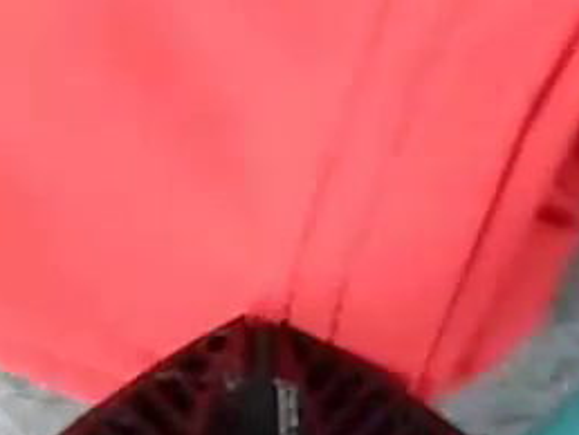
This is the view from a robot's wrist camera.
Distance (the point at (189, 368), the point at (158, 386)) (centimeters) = 0.6
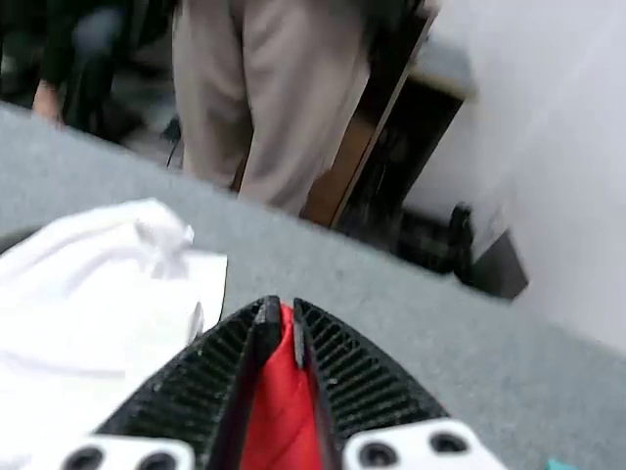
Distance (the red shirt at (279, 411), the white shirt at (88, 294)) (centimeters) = 35.6
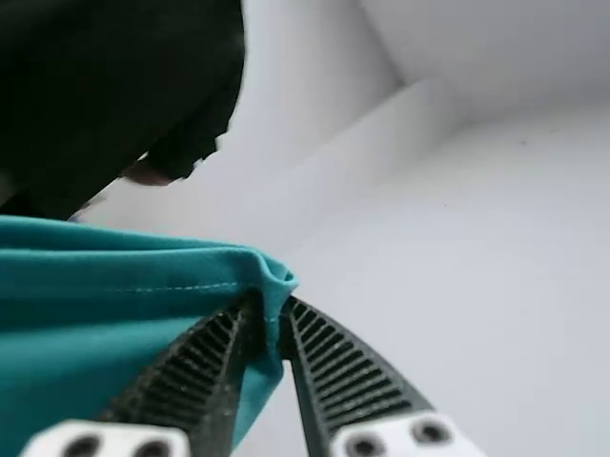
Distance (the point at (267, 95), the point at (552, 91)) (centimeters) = 76.7
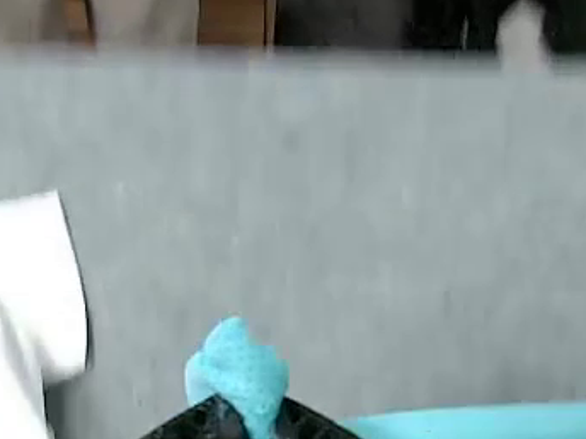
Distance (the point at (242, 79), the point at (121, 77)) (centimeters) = 8.2
